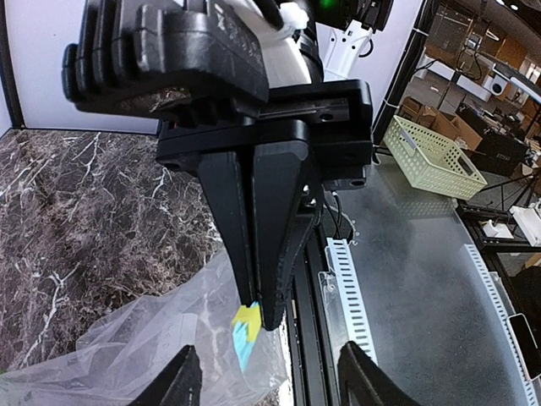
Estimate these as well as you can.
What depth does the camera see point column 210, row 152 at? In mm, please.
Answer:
119
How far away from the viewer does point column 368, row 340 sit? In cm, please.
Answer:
37.0
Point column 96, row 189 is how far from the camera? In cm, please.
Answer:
47.7
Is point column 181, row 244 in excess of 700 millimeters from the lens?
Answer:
nope
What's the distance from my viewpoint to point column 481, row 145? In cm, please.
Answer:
253.2
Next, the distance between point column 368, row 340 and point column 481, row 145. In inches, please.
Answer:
127.3
